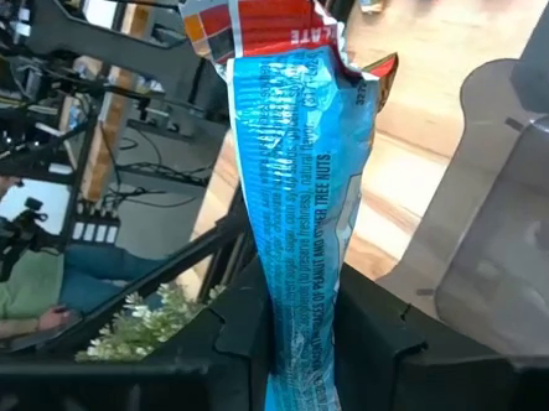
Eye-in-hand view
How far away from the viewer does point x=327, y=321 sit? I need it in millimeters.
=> About 83 mm.
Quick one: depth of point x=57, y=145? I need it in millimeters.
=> About 1554 mm.
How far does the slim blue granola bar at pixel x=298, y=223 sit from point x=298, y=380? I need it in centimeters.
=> About 4 cm.
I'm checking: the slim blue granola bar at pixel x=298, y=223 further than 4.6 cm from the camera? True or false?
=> True.
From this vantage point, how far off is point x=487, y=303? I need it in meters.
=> About 0.30 m.
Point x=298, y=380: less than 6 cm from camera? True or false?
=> False.
